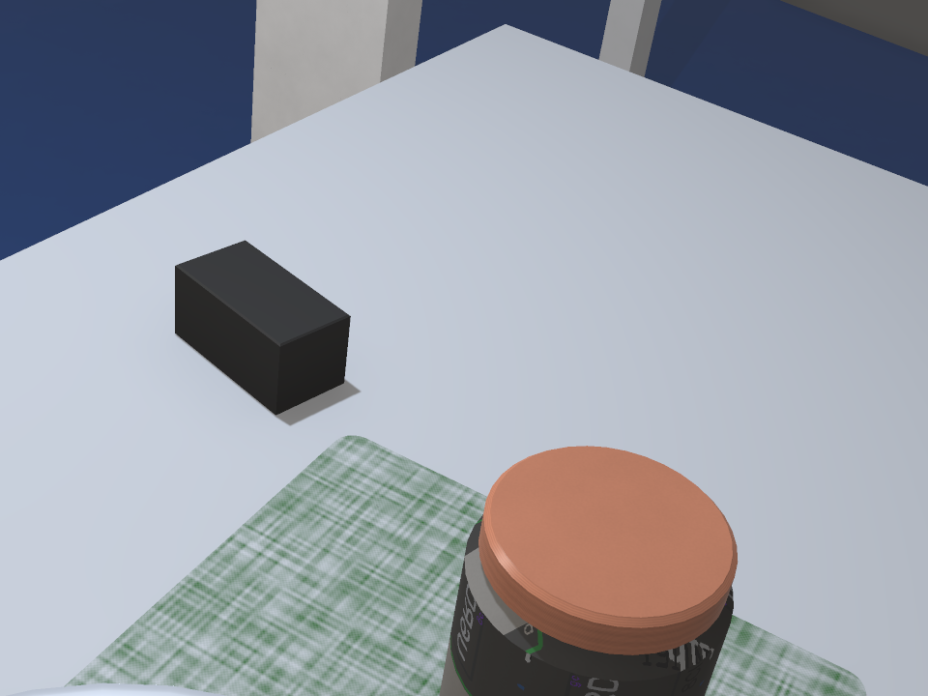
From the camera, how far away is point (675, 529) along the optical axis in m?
0.394

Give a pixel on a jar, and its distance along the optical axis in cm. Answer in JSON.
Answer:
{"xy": [592, 582], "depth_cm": 37.1}

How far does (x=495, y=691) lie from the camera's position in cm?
39.0

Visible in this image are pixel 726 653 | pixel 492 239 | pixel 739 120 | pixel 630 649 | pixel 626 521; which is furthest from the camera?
pixel 739 120

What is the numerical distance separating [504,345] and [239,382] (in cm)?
13.3

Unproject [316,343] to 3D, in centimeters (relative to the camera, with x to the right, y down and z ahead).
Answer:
(-6.4, -0.2, 58.0)

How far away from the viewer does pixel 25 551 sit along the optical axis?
0.503 m

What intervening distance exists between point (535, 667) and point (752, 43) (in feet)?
8.487

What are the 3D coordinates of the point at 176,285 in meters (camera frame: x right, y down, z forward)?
(-0.131, -0.028, 0.608)

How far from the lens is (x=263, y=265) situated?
0.611 meters

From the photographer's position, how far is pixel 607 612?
36.3 centimetres

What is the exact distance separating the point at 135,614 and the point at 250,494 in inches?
3.03

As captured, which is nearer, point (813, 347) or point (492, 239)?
point (813, 347)

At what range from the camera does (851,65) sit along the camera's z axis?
2763 mm

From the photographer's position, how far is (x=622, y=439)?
1.984ft

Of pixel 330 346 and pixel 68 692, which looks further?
pixel 330 346

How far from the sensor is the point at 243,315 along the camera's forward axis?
577mm

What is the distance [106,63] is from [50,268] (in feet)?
5.823
